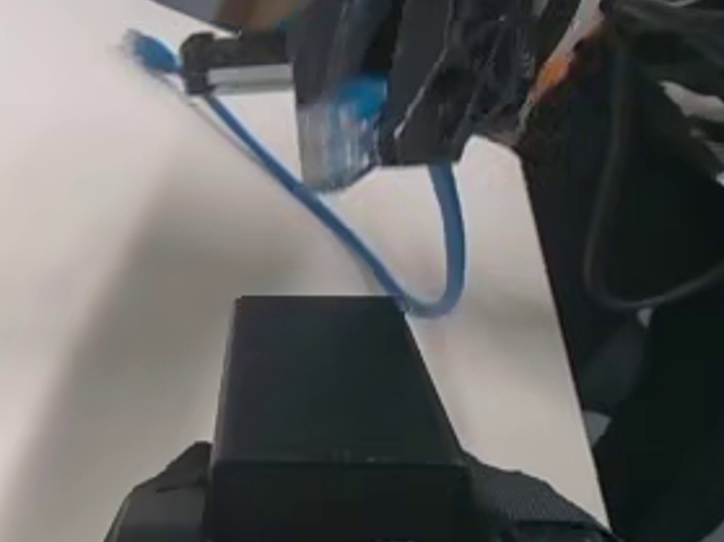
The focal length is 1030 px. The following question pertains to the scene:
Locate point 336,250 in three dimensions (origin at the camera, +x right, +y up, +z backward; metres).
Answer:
(-0.011, 0.008, -0.423)

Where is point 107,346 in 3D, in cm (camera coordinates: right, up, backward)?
(-7.5, -2.2, -29.5)

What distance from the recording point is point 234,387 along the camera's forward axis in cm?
8.9

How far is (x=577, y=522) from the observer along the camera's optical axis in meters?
0.08

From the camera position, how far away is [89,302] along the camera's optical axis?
12.32 inches

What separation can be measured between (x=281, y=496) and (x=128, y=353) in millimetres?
232

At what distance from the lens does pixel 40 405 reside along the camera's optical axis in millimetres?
258

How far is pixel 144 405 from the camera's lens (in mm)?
276

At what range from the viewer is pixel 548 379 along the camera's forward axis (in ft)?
1.31

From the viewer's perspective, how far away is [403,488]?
2.92 inches

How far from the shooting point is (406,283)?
0.42 meters

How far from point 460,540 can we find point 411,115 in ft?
0.41

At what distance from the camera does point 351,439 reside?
7.8cm

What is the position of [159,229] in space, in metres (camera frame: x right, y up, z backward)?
(-0.075, 0.015, -0.376)
